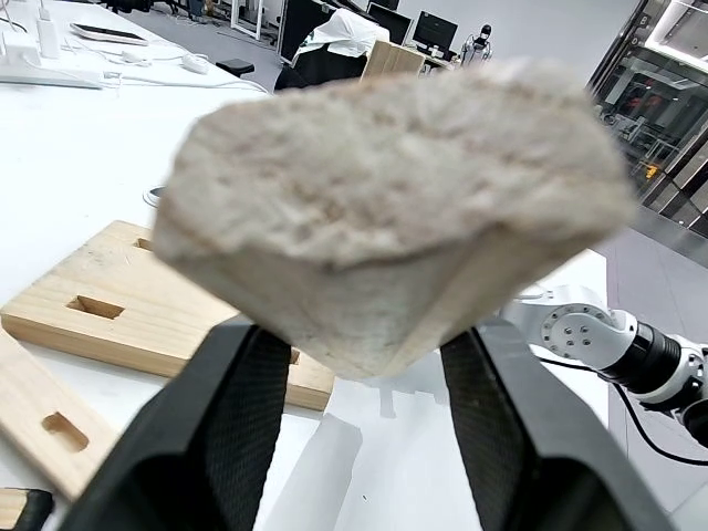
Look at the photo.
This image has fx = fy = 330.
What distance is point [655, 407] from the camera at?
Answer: 31.3cm
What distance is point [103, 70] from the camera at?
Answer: 63.6cm
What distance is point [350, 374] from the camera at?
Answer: 11.1cm
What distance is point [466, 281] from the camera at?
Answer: 4.9cm
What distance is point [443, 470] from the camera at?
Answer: 26.2cm
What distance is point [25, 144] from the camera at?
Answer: 41.2cm
